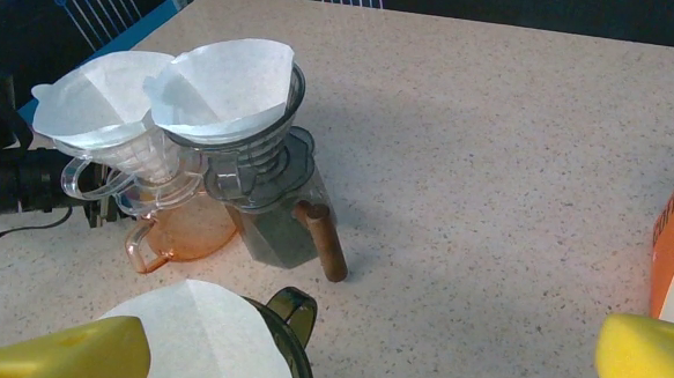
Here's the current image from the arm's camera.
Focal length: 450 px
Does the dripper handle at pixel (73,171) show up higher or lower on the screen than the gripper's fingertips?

higher

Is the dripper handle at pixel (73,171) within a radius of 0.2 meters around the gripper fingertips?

no

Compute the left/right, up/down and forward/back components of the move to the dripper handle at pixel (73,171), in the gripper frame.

0.255 meters left, 0.101 meters down and 0.280 meters forward

